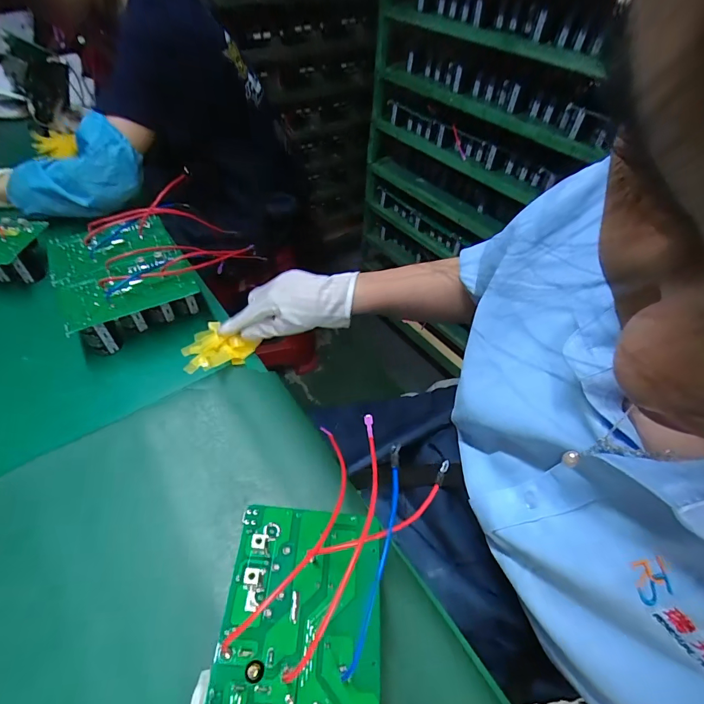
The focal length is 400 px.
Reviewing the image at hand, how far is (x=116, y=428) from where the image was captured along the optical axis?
0.446 metres

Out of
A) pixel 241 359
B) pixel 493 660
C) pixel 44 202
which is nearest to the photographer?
pixel 493 660

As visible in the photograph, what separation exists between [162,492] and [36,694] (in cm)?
15.7

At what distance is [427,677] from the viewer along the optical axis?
0.306m

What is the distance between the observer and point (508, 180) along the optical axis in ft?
3.076

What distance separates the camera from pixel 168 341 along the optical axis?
0.541 meters

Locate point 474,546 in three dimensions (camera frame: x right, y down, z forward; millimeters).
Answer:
(128, 204, 415)

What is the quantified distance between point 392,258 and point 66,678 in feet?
4.247

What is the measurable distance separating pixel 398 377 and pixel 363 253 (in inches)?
19.61

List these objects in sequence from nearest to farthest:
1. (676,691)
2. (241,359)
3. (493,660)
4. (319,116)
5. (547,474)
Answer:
(676,691) < (547,474) < (493,660) < (241,359) < (319,116)

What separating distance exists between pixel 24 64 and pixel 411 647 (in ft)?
3.741

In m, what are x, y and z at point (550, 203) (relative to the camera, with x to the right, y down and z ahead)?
(0.154, -0.116, 0.308)

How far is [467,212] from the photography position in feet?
3.469

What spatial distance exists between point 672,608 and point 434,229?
1.084m

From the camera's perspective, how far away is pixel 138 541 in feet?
1.183

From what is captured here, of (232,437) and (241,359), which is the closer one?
(232,437)

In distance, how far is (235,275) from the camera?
106.0 centimetres

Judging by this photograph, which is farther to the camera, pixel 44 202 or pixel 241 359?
pixel 44 202

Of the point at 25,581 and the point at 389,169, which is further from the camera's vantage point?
the point at 389,169

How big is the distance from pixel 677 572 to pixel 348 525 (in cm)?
21.3

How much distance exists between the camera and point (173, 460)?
1.379 ft

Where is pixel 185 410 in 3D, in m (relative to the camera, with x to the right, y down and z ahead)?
(-0.194, 0.068, 0.463)

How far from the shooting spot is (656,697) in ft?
0.702
